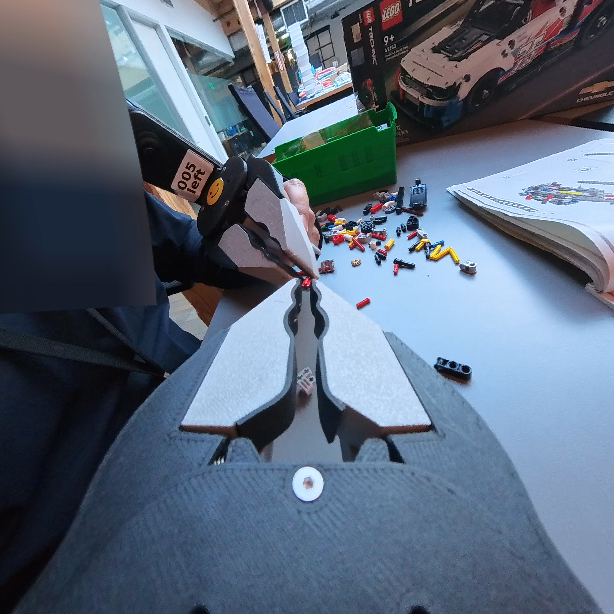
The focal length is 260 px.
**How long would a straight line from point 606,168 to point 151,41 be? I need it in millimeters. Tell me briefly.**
Straight-line distance, point 606,168 to point 151,41: 5246 millimeters.

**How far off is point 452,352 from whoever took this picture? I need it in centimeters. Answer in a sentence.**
Measured from the camera, point 452,352 is 19.7 centimeters away.

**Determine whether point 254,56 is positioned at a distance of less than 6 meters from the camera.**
Yep

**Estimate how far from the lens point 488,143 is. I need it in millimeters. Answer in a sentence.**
The camera sees point 488,143 at a depth of 469 millimeters.

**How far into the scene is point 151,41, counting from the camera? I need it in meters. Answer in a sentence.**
Looking through the camera, point 151,41 is about 3.457 meters away.

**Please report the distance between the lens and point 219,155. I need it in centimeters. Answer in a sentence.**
The depth of point 219,155 is 470.0 centimeters.

